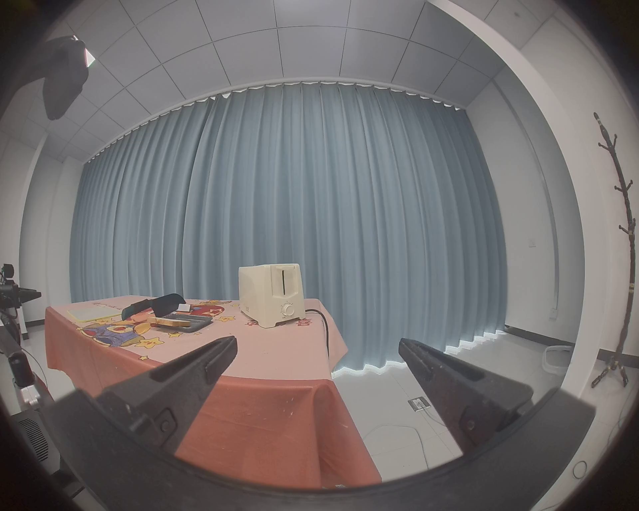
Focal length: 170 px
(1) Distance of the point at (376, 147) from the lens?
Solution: 1.35 m
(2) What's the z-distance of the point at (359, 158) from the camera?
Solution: 1.34 m
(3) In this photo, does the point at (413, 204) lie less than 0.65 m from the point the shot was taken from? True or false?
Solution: false
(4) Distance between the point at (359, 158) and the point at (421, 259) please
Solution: 1.00 m
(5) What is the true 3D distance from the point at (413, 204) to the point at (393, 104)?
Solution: 1.20 m
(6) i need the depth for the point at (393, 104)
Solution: 1.40 m
